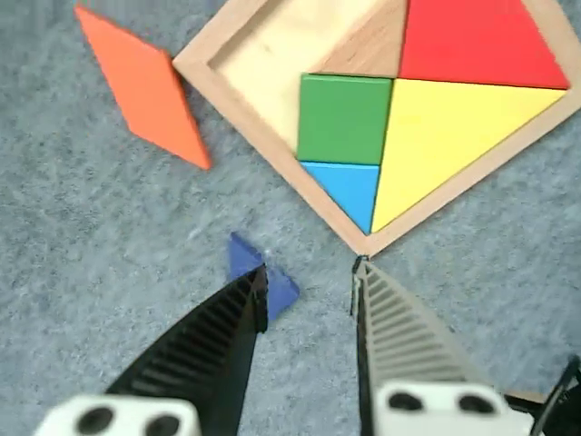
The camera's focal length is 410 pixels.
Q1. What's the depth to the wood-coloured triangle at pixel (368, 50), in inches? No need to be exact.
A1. 6 in

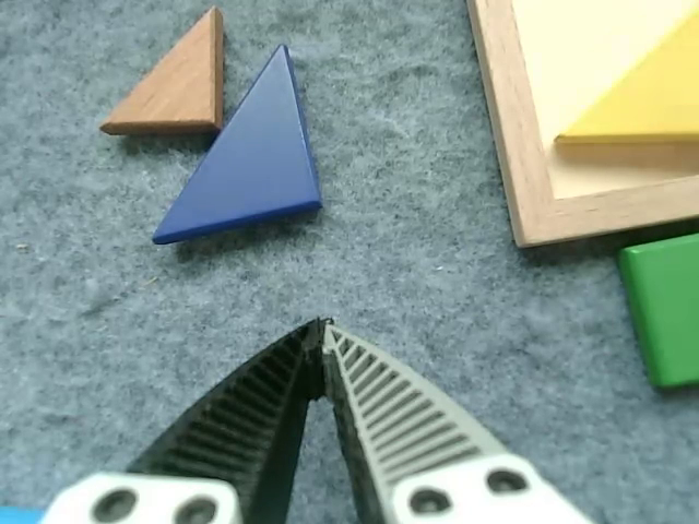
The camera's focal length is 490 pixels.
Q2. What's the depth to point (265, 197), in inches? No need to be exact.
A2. 5 in

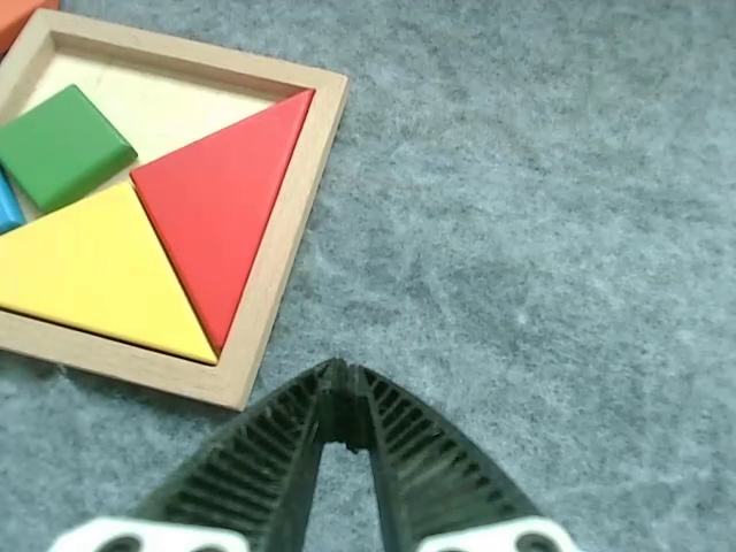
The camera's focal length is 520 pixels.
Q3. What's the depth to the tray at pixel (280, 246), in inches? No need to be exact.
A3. 6 in

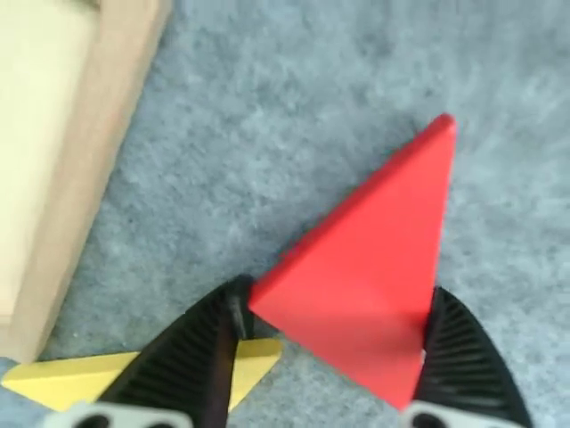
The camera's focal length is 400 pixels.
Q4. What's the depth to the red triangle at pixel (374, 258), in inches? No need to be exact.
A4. 4 in

